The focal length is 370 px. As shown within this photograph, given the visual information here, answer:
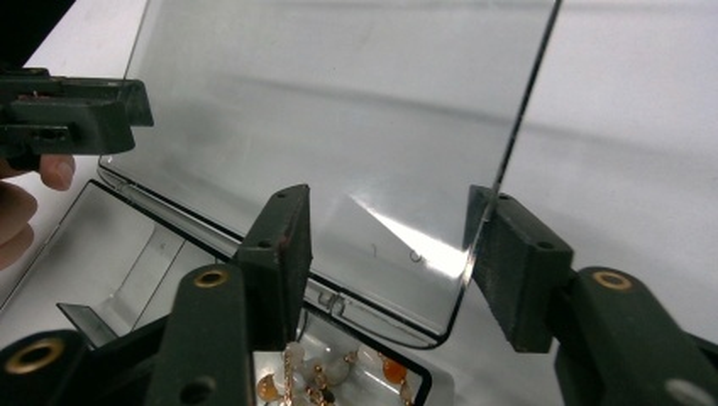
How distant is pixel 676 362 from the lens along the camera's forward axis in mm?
49

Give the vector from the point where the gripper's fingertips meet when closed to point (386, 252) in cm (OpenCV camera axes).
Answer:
(0.2, 1.3, 3.3)

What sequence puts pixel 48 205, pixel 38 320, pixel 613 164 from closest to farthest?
pixel 613 164, pixel 38 320, pixel 48 205

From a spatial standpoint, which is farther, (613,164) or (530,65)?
(530,65)

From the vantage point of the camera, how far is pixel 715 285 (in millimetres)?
101

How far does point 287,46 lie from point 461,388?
8.20 inches

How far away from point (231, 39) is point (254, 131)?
0.318 feet

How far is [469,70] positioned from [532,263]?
0.389ft

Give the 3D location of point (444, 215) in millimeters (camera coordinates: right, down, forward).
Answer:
(33, 5, 142)

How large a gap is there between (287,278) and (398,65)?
5.59 inches

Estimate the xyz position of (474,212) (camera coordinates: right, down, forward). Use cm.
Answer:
(3.5, 0.3, 11.0)

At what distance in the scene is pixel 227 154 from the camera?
211mm

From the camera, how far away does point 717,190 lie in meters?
0.110

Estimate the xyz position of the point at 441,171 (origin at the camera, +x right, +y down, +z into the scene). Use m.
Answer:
(0.034, -0.013, 0.150)

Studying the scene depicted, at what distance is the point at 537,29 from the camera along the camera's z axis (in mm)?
159

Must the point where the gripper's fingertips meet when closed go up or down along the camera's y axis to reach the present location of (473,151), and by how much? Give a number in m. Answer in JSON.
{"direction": "up", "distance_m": 0.027}

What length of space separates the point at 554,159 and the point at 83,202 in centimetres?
28.9

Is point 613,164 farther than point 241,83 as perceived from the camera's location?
No

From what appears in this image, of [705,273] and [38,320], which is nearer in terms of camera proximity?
[705,273]

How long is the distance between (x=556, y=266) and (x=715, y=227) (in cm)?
7.5

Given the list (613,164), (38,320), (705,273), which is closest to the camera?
(705,273)

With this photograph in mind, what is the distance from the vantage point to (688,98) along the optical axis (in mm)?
123

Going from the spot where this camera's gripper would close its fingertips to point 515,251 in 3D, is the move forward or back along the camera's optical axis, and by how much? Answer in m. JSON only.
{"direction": "back", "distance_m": 0.035}

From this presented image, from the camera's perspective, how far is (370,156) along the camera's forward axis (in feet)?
0.551

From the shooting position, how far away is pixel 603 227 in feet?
0.388

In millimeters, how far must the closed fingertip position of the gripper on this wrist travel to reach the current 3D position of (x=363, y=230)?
43

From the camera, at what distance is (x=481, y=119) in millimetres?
152
